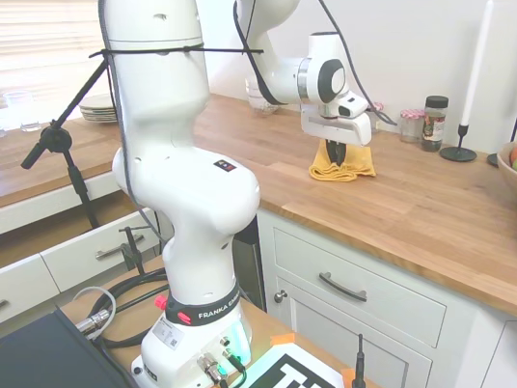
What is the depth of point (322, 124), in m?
0.960
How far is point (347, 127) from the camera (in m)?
0.915
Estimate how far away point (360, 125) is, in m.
0.879
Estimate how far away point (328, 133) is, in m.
0.963
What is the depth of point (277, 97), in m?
0.826
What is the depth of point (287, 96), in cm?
80.9
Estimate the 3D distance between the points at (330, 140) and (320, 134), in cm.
2.9
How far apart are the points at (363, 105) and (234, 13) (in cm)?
34.7
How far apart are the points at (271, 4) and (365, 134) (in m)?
0.387
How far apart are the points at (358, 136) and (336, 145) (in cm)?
8.8
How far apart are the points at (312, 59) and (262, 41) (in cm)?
10.9
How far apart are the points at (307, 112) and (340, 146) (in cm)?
12.1
